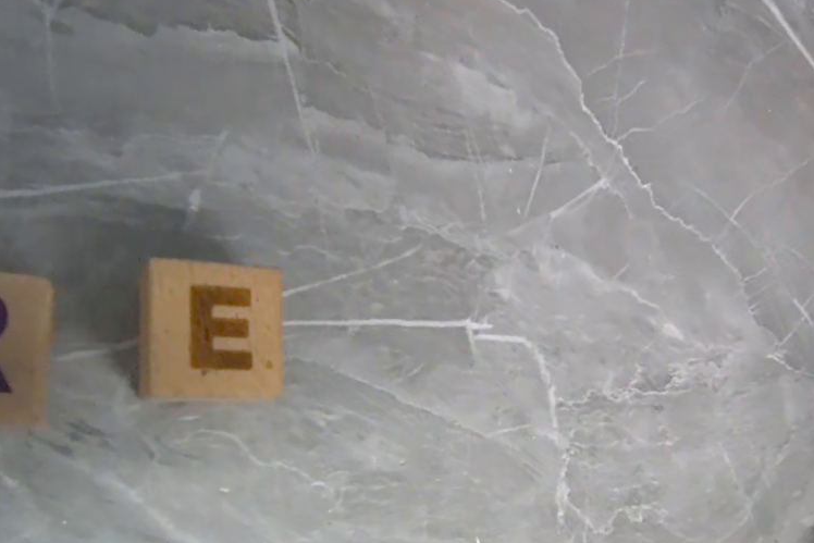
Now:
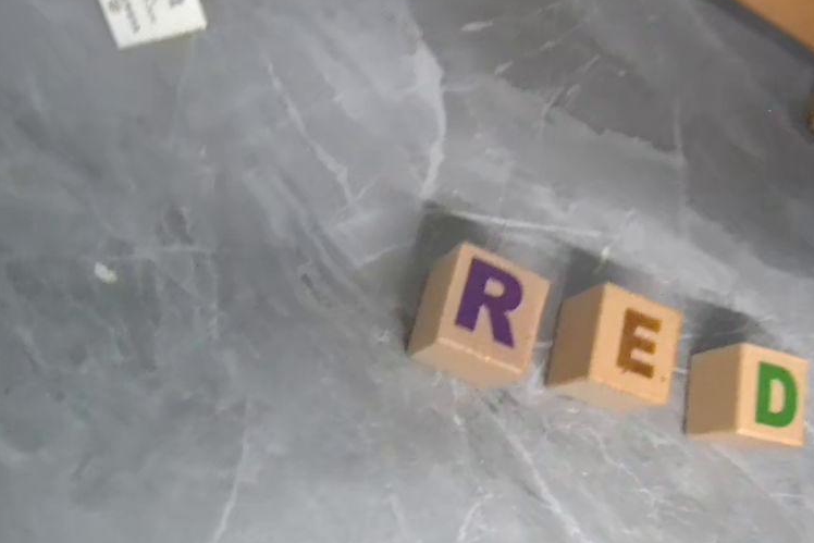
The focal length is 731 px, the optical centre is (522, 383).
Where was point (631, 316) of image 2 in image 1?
[201, 294]
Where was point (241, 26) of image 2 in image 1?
out of view
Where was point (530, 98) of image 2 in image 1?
[18, 4]
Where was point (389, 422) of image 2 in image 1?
out of view
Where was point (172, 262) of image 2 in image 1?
out of view
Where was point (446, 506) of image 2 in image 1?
out of view
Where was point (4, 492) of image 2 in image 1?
out of view
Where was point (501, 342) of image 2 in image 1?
out of view
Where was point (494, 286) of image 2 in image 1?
out of view
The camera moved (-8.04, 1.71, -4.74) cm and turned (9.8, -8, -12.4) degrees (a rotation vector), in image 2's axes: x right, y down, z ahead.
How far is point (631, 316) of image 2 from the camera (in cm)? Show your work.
Same point in image 1: (201, 294)
Lens distortion: small
Corrected for the turn = (201, 294) rotated by (-9.8, 8, 12.4) degrees = (331, 368)
Parallax in x = 331 - 631 = -300 px
Pixels from centre = 331 - 522 = -191 px
Depth = (focal length × move right - pixels from centre × move ahead) / parallax = (731 × (-8.04) - (-191) × (-4.74)) / (-300) = (-5877.24 - 905.34) / (-300) = -6782.58 / (-300) = 22.6 cm
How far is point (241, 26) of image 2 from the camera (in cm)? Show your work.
Same point in image 1: out of view, so can't triangulate
Estimated depth ≈ 21.5 cm
